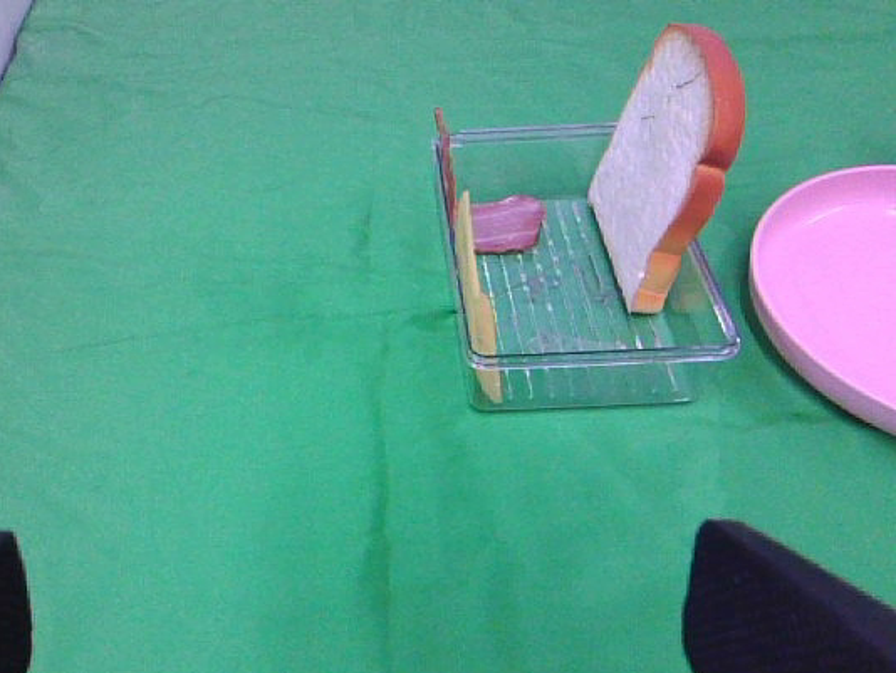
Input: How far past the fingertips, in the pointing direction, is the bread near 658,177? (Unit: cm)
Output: 34.9 cm more.
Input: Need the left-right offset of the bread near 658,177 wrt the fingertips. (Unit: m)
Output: About 0.167 m to the right, I think.
